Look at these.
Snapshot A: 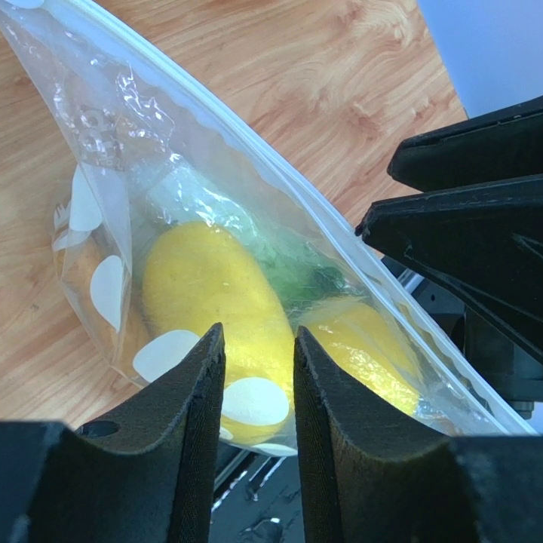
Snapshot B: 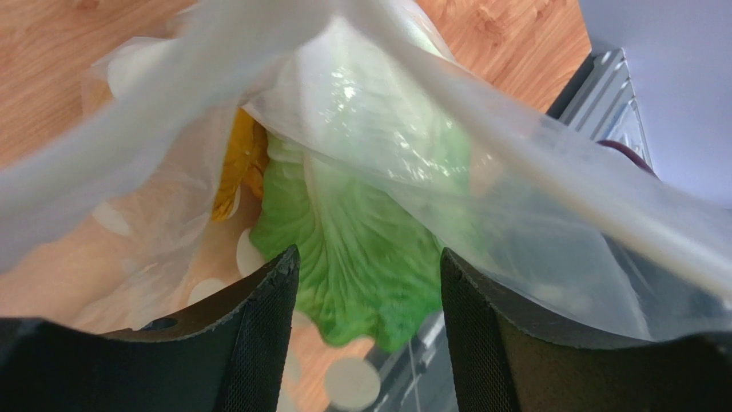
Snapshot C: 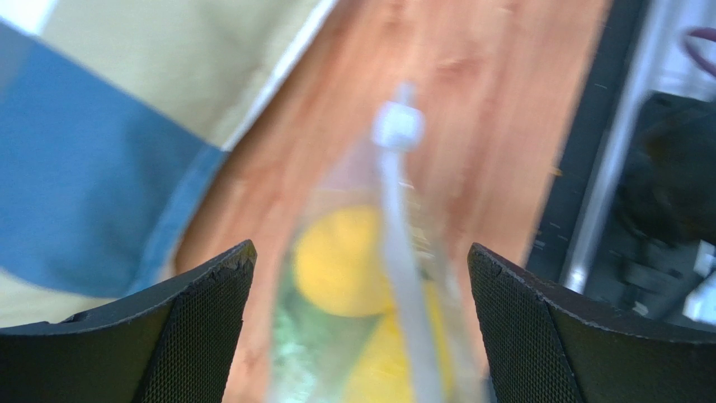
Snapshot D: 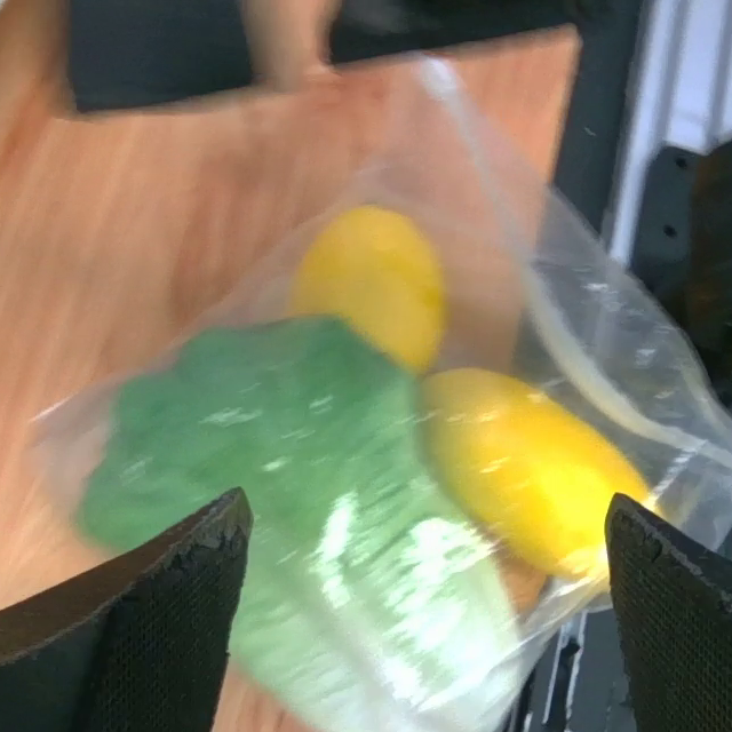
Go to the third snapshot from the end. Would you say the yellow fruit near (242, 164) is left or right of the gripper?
left
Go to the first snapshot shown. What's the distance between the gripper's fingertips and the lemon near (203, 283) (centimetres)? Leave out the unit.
4.6
